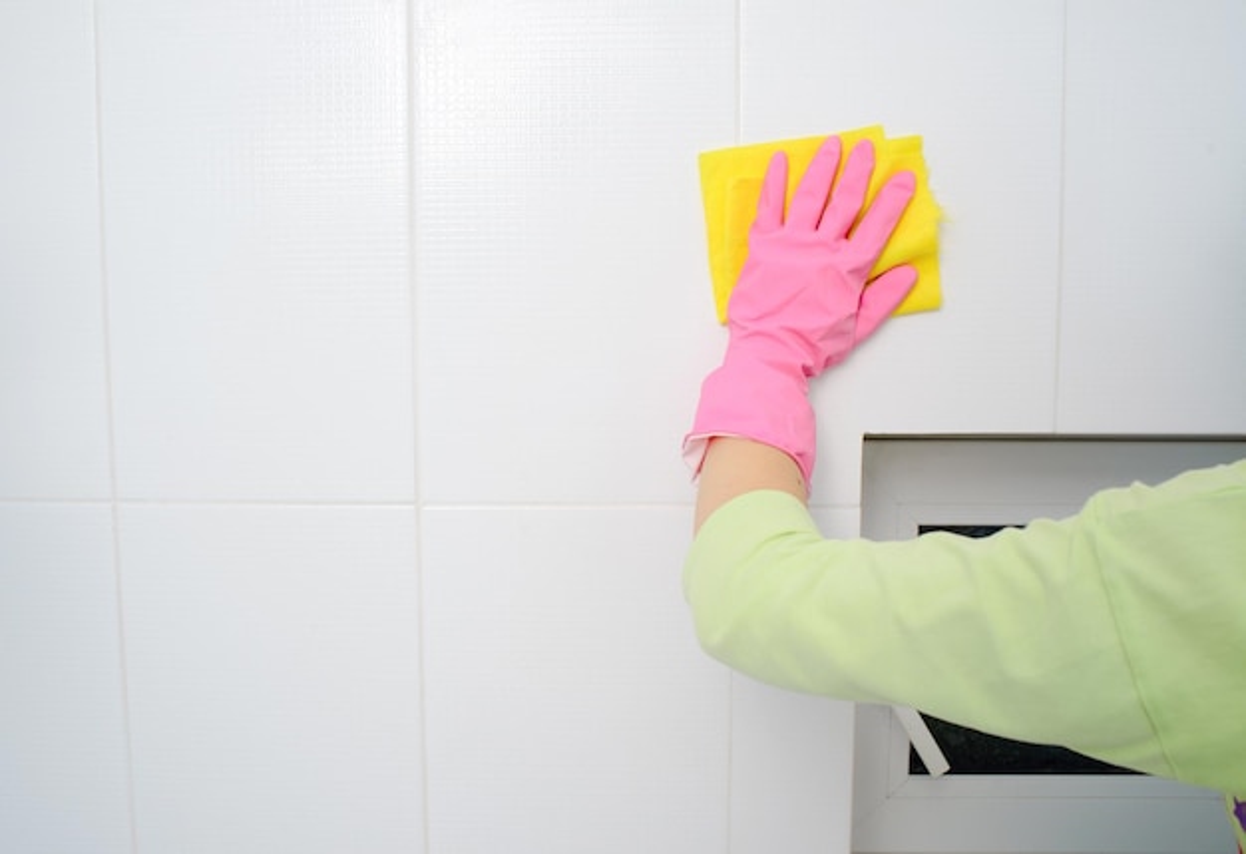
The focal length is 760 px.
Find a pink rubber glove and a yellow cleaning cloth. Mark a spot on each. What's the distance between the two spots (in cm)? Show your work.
Pink rubber glove: pixel (801, 301), depth ≈ 58.3 cm
Yellow cleaning cloth: pixel (747, 188), depth ≈ 60.9 cm
Difference across the image ≈ 10.2 cm
Depth difference = 60.9 - 58.3 = 2.6 cm
Total distance = sqrt(difference across the image^2 + depth difference^2) = sqrt(10.2^2 + 2.6^2) = 10.5 cm
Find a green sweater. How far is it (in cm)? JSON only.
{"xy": [1008, 620], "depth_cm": 41.0}
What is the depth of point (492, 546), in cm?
64.3
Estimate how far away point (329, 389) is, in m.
0.641
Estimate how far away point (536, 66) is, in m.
0.620
